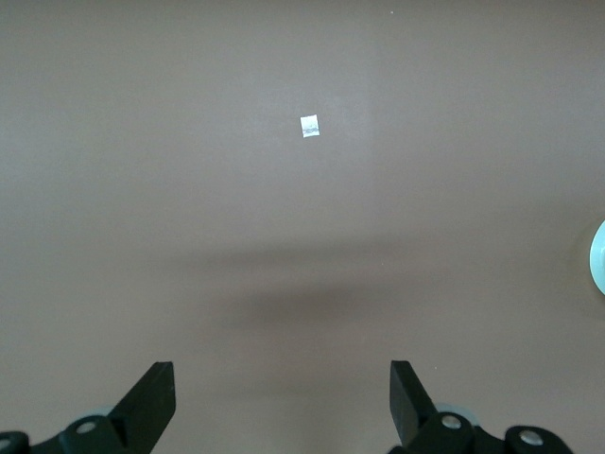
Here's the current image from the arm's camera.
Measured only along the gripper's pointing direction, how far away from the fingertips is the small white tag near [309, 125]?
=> 0.396 m
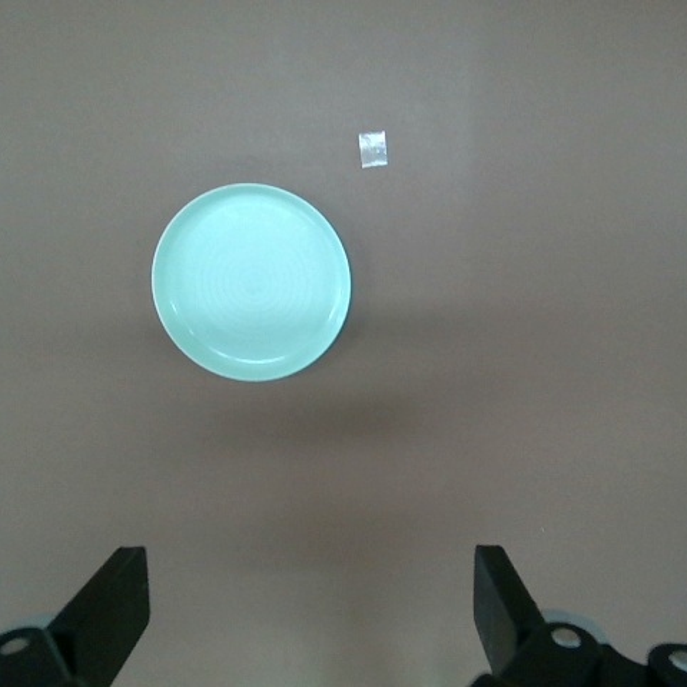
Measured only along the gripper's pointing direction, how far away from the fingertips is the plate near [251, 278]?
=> 0.378 m
